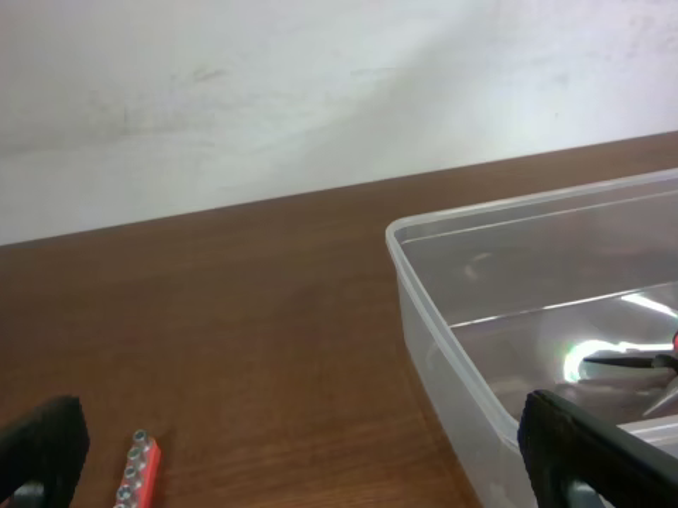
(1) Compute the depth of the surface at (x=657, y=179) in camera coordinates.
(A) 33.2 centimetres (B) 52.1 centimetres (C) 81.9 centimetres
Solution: A
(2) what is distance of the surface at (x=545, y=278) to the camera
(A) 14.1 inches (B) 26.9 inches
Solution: A
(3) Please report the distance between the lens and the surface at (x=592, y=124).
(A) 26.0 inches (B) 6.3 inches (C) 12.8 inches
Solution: A
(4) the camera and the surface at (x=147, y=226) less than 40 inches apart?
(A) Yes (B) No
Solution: A
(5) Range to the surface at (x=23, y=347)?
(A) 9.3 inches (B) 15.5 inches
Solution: B
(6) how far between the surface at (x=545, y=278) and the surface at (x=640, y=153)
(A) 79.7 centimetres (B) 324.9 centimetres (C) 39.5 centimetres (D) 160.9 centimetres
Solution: C
